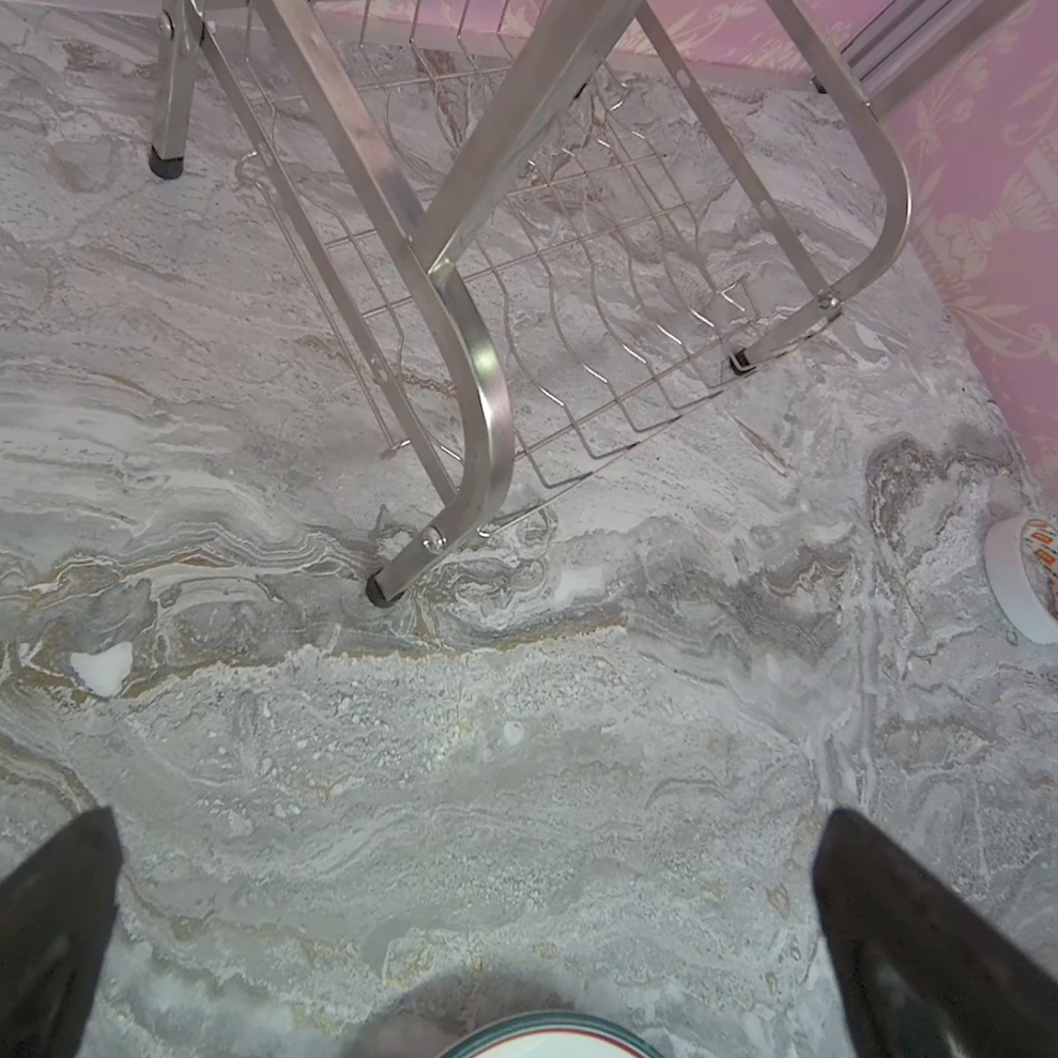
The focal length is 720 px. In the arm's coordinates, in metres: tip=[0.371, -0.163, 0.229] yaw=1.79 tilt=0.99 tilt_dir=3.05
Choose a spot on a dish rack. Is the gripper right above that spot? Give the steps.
Dish rack: pixel (555, 257)
Where the gripper would land: (209, 831)
Offset right in the image ≈ 0.171 m
Offset up in the image ≈ 0.309 m
Image right, in the arm's axes = (cos(yaw), sin(yaw)) = (cos(1.79), sin(1.79)) = (-0.217, 0.976)
Image up, in the arm's axes = (-sin(yaw), cos(yaw)) = (-0.976, -0.217)
Move = offset right × image right + offset up × image up = 0.171 × (-0.217, 0.976) + 0.309 × (-0.976, -0.217) = (-0.339, 0.100) m
Target = tip + move = (0.371, -0.163) + (-0.339, 0.100) = (0.032, -0.063) m
Length of the move = √((-0.339)² + 0.100²) = 0.353 m
Lined up (within 0.02 m)? 0.353 ≥ 0.02, so no
